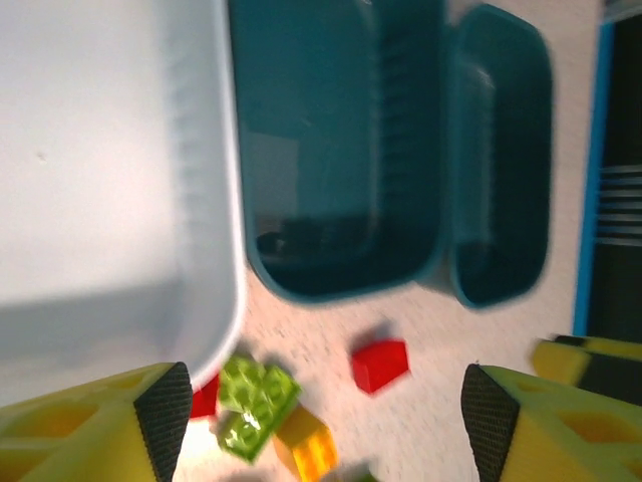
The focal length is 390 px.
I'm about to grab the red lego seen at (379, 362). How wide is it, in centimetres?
Roughly 3.5 cm.

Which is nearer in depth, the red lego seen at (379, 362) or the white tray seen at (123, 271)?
The white tray, I think.

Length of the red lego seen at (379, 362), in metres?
around 0.051 m

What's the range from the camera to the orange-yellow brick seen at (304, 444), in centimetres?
The depth is 26.9 cm.

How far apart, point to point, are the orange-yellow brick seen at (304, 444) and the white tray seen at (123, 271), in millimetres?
166 mm

